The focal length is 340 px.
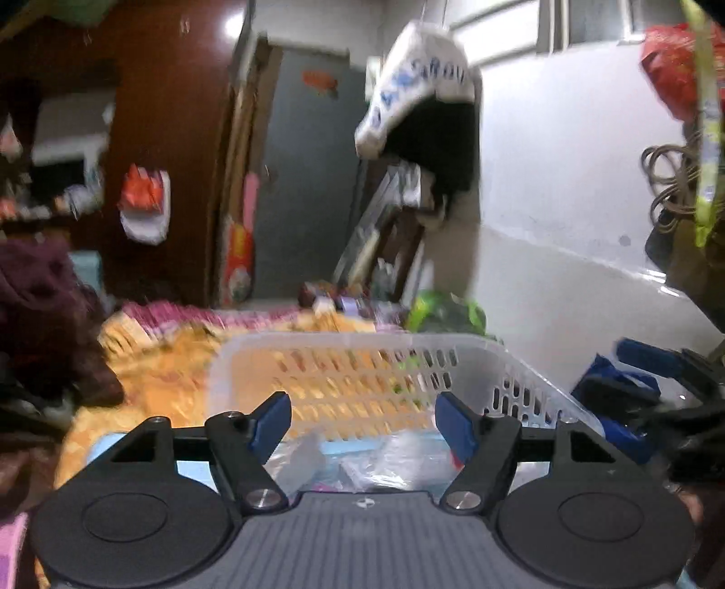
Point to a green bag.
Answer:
(447, 313)

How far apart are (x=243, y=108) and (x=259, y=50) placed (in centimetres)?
57.1

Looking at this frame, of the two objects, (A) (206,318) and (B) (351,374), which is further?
(A) (206,318)

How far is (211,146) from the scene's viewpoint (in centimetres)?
176.3

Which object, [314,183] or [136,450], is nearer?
[136,450]

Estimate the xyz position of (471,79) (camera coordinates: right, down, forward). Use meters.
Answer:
(0.462, -1.027, 1.106)

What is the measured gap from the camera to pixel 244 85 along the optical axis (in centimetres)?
197.8

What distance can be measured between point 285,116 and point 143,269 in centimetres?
147.0

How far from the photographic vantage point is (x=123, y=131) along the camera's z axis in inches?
58.71

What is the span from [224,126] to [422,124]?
1.53 meters

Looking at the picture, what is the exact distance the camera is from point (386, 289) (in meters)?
1.58

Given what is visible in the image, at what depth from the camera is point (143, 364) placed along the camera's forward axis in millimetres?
771

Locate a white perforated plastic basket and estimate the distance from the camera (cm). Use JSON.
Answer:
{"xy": [535, 385], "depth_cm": 28.1}

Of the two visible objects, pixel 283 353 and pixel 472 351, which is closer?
pixel 283 353

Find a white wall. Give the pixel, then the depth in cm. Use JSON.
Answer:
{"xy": [567, 272], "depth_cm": 80.2}

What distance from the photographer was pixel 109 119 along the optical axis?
56.89 inches

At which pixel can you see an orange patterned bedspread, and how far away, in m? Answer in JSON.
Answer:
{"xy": [150, 376], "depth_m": 0.719}

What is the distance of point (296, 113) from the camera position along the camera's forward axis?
2.10m

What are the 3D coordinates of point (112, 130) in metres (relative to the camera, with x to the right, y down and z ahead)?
(-1.611, -1.232, 1.457)

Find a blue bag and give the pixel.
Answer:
(625,431)

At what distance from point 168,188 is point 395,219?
142.6cm

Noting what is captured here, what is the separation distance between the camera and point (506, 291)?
1.04 m
